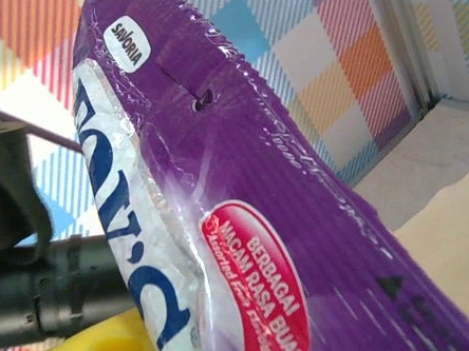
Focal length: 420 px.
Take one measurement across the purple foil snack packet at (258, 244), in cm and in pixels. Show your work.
True size ≈ 3.8 cm
Edge pixels: (150, 336), (337, 178)
Apparent size = √((337 - 150)² + (336 - 178)²) = 245 px
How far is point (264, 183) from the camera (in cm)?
6.2
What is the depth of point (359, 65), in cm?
65.4
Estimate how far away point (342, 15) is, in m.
0.607
